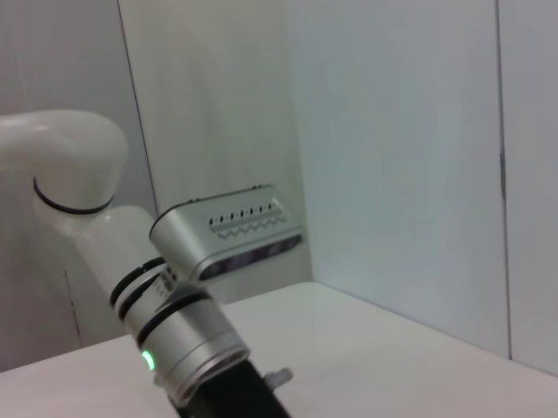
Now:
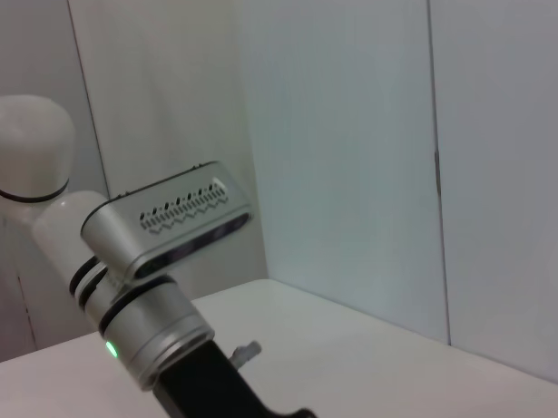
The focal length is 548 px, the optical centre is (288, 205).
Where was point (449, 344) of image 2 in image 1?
[510, 358]
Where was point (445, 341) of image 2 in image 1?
[505, 355]
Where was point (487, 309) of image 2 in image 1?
[555, 323]
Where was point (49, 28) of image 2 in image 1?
[98, 27]
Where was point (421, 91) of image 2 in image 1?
[486, 87]
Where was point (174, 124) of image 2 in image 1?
[219, 123]
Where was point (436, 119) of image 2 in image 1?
[503, 117]
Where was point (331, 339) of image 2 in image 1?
[381, 348]
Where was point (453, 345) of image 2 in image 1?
[514, 360]
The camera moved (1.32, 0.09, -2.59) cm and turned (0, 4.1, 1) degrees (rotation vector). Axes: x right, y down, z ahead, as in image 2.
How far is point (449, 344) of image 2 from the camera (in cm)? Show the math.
In image 1: (510, 358)
Lens distortion: small
With the camera's turn undone = (510, 358) rotated by (0, -4.1, -1) degrees = (468, 351)
Parallax in x = 468 - 449 = 19 px
Pixels from centre = 468 - 288 = 180 px
Depth = (focal length * move right - pixels from centre * move ahead) / parallax = (548 * 1.32 - 180 * (-2.59)) / 19 = (723.36 - (-466.2)) / 19 = 1189.56 / 19 = 62.6 cm
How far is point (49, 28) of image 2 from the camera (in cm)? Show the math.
In image 1: (98, 27)
Lens distortion: small
With the camera's turn undone = (98, 27) rotated by (0, -4.1, -1) degrees = (50, 26)
Parallax in y = 26 - 28 = -2 px, too small to triangulate
Depth: about 179.4 cm
